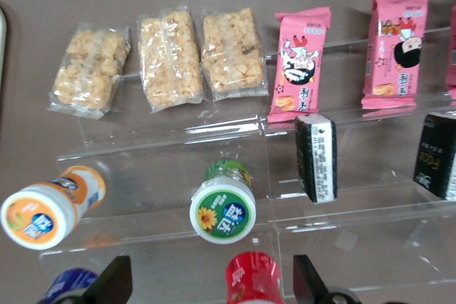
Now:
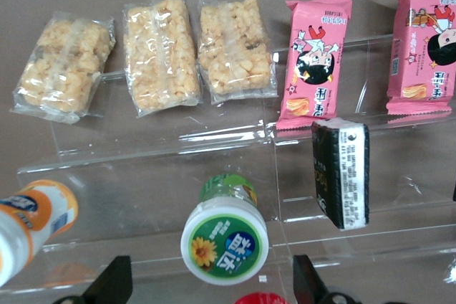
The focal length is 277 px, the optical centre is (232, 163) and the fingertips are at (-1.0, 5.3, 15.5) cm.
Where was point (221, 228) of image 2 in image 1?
[220, 200]
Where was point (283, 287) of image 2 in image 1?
[270, 247]
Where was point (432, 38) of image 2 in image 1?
[397, 45]
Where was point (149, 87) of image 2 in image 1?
[160, 87]
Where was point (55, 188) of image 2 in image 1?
[88, 172]
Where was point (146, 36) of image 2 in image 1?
[157, 43]
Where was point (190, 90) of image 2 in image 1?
[195, 90]
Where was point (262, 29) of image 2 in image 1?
[255, 37]
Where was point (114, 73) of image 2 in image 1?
[130, 75]
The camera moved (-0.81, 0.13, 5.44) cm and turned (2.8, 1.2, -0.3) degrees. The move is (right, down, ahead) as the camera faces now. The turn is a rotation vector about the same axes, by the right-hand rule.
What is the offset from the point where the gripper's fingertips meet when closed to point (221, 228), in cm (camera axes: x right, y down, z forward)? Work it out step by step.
In image 1: (220, 200)
Lens distortion: small
Corrected for the turn = (220, 200) rotated by (-2.8, -1.2, 0.3) degrees = (214, 214)
Shift in y = 214 − 228 = -14 px
Pixels from centre = 214 − 163 = 51 px
Depth = (focal length × move down − pixels from centre × move ahead) / shift = (277 × 0.13 − 51 × 5.44) / (-14) = (36.01 − 277.44) / (-14) = -241.43 / (-14) = 17.2 cm
Right of the camera = (x − centre x) × depth / focal length = (221 − 232) × 17.2 / 277 = -0.7 cm
Down from the camera = (y − centre y) × depth / focal length = (228 − 163) × 17.2 / 277 = 4.0 cm
Offset = (right, down, depth) − fingertips = (-0.7, 4.0, 17.2) − (-1.0, 5.3, 15.5) = (0.3, -1.3, 1.7) cm
Between the fingers? no
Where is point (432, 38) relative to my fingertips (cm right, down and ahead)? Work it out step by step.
In image 1: (397, 45)
Lens distortion: small
Corrected for the turn = (397, 45) rotated by (-2.8, -1.2, 0.3) degrees = (387, 63)
Shift in x = 387 − 432 = -45 px
Pixels from centre = 387 − 232 = 155 px
Depth = (focal length × move right − pixels from centre × move ahead) / shift = (277 × (-0.81) − 155 × 5.44) / (-45) = (-224.37 − 843.2) / (-45) = -1067.57 / (-45) = 23.7 cm
Right of the camera ≈ 17.3 cm
Down from the camera ≈ -10.9 cm
Offset = (right, down, depth) − fingertips = (17.3, -10.9, 23.7) − (-1.0, 5.3, 15.5) = (18.3, -16.2, 8.2) cm
Between the fingers? no
